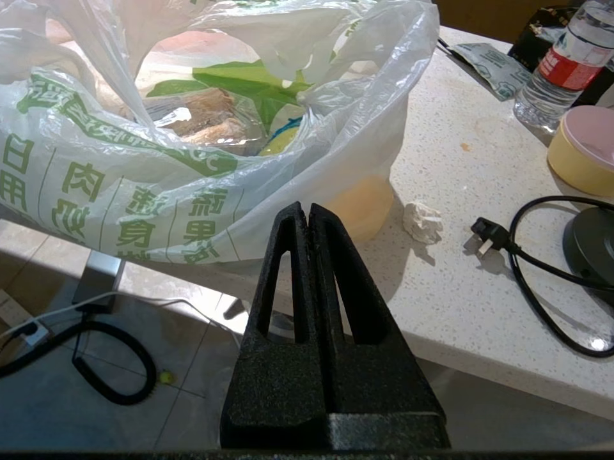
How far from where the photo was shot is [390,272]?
1.326 feet

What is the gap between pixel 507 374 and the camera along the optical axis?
0.37m

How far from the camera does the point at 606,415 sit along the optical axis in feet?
1.24

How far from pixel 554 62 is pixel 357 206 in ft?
1.24

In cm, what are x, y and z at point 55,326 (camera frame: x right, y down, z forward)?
(-72.7, 27.8, 112.6)

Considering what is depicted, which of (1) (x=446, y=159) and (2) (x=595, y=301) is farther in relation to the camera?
(1) (x=446, y=159)

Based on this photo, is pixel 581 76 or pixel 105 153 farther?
pixel 581 76

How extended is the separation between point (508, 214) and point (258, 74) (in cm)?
31.9

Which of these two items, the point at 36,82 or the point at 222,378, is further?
the point at 222,378

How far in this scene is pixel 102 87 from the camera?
0.36 m

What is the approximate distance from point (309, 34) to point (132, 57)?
17.4cm

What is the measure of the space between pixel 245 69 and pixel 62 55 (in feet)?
0.60

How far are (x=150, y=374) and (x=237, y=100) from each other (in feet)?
2.92

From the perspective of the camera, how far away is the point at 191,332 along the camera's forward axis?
3.856 feet

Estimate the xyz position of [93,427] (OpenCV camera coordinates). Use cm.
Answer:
(-52.9, 49.0, 97.0)

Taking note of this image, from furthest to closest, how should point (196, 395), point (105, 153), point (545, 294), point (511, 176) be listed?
1. point (196, 395)
2. point (511, 176)
3. point (545, 294)
4. point (105, 153)

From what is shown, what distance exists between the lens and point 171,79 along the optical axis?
18.49 inches

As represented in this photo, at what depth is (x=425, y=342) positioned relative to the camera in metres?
0.37

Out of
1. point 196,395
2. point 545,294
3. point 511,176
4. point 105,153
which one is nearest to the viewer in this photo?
point 105,153

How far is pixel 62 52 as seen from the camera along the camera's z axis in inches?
13.37

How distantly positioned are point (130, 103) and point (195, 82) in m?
0.11

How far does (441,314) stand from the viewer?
382 millimetres

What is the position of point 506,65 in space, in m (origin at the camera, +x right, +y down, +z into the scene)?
(0.314, -0.261, 0.676)
